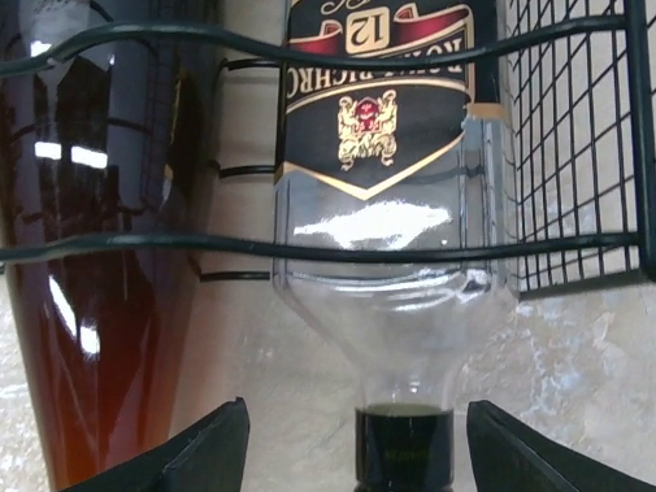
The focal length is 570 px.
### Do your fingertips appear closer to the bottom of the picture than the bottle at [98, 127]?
yes

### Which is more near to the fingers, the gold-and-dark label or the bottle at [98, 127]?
the gold-and-dark label

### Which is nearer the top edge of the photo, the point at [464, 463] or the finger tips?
the finger tips

